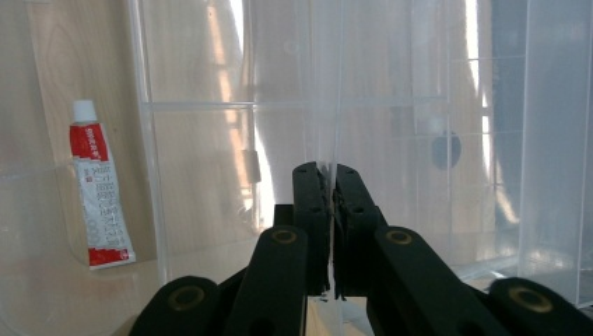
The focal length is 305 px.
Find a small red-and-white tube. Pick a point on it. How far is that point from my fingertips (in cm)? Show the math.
Where the fingertips would meet: pixel (319, 185), depth ≈ 11.2 cm
Small red-and-white tube: pixel (97, 196), depth ≈ 22.7 cm
Ahead = object depth − fingertip depth = 22.7 − 11.2 = 11.5 cm
Right of the fingertips ≈ -15.9 cm
Down from the fingertips ≈ 1.5 cm
Straight-line distance = √(ahead² + right² + down²) = √(11.5² + (-15.9)² + 1.5²) = 19.7 cm
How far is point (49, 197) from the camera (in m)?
0.235
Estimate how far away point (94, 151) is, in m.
0.223
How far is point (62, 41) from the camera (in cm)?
23.1
